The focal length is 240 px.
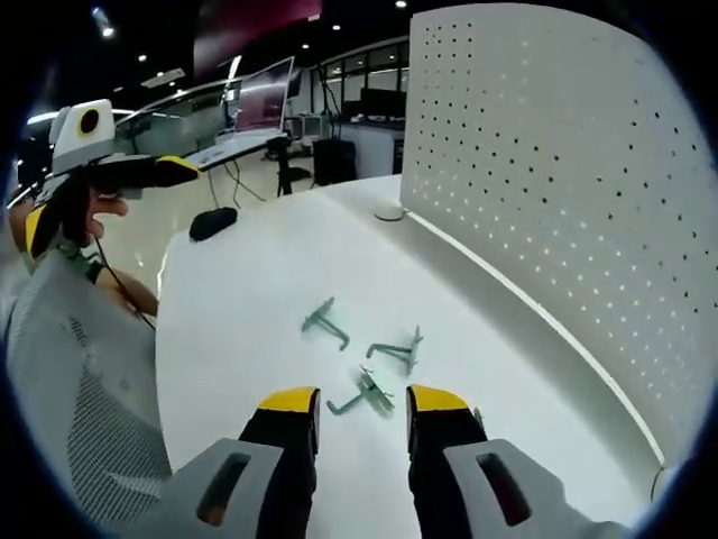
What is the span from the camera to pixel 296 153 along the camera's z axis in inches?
149.42

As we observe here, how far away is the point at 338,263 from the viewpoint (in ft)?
0.992

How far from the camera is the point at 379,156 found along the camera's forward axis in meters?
2.091

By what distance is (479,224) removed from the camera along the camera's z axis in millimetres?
285

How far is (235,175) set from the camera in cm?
317.6

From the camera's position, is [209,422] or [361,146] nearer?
[209,422]

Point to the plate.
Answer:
(561,191)

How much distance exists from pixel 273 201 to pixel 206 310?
0.299 metres

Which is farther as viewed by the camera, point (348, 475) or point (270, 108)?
point (270, 108)

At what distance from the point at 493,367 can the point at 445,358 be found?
1.97 inches

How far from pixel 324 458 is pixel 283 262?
0.788 feet

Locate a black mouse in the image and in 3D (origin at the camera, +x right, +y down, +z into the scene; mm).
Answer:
[211, 222], at (-268, -98, 352)

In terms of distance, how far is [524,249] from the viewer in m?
0.236

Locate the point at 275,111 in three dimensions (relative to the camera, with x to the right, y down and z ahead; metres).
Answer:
(-0.244, -0.465, 0.511)

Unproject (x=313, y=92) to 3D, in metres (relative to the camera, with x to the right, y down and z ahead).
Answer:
(-1.186, -4.489, 4.362)

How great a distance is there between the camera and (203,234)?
343 millimetres

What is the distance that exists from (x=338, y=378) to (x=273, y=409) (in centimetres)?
11.2

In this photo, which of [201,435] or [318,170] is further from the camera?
[318,170]

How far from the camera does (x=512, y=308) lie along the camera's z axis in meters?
0.246
